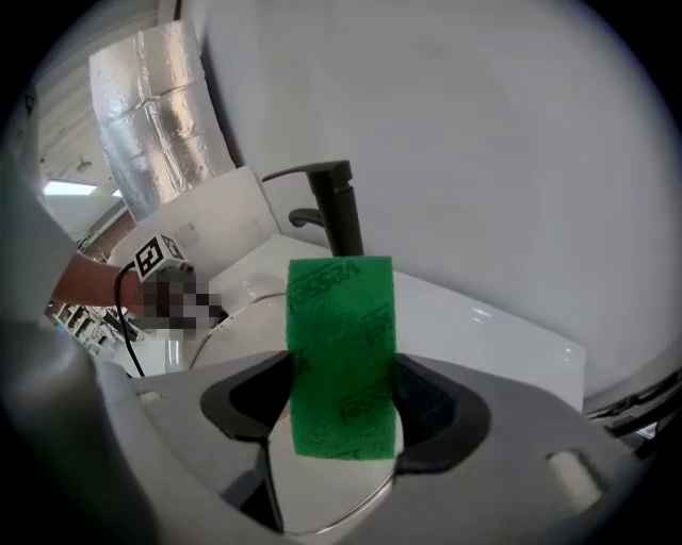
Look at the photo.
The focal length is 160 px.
Input: Does point x=353, y=317 sit beyond the 40 mm mark from the camera? Return a boolean.
Output: True
Input: For point x=372, y=230 and point x=336, y=181, which is farther from the camera?
Output: point x=372, y=230
Input: What's the distance to point x=371, y=231 from the camera position, in mm?
Output: 264
Input: Please tell me the depth of point x=360, y=360 as seen from the camera. Report lengths in mm.
Output: 96
Input: dist point x=371, y=231 to point x=360, y=360, in mm?
Output: 213
Input: the camera and point x=277, y=224 less than 300 mm apart? Return a boolean.
Output: False
Input: Give me the range from the camera to point x=315, y=145. Report lengths in mm.
Output: 229
